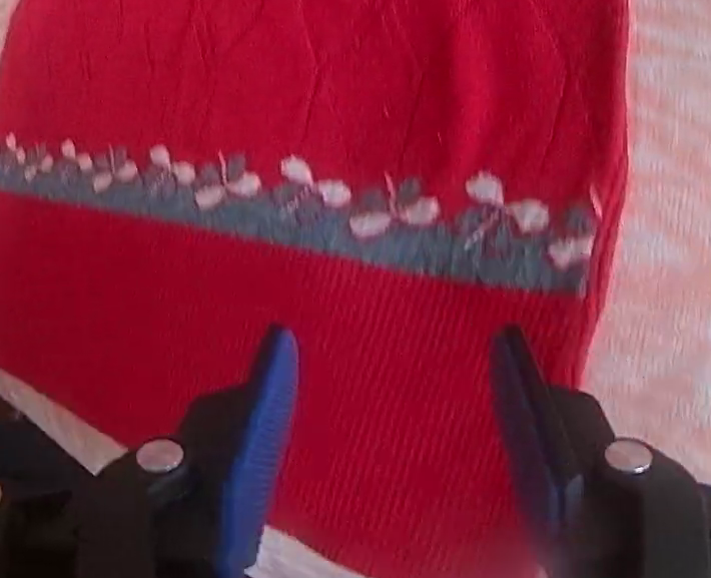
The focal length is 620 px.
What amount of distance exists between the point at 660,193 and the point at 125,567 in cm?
17.4

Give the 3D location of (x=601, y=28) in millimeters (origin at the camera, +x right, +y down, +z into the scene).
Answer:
(81, -84, 178)

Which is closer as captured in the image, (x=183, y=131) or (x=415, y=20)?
(x=415, y=20)

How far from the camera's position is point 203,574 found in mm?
71

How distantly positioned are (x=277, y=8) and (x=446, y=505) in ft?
0.688

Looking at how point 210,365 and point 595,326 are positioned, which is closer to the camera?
point 595,326

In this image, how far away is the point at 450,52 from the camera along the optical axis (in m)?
0.207

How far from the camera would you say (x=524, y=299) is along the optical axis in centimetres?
18.8

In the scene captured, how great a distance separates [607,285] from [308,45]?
0.495 feet

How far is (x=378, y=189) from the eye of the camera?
0.219 meters

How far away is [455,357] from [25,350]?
251 millimetres

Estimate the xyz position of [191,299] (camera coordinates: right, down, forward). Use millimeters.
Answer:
(-70, 5, 257)

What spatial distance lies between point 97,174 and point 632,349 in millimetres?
263

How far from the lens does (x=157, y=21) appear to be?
28.3cm

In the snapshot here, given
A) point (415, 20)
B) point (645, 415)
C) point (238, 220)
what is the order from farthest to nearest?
point (238, 220) > point (415, 20) > point (645, 415)

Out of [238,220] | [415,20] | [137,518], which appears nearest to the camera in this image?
[137,518]

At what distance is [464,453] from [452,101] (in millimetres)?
120

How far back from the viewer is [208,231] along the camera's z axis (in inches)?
10.04

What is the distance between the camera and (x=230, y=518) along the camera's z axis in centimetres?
7.8

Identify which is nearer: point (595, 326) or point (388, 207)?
point (595, 326)

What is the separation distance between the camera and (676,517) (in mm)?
66

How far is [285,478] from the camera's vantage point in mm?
224

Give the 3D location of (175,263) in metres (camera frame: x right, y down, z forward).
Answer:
(-0.079, -0.009, 0.263)
